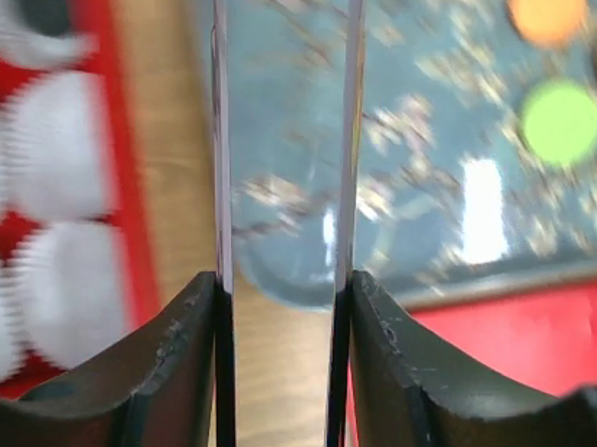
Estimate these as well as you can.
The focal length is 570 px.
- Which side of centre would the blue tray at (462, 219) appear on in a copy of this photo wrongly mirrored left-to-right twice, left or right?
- right
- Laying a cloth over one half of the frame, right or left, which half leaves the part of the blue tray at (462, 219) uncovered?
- left
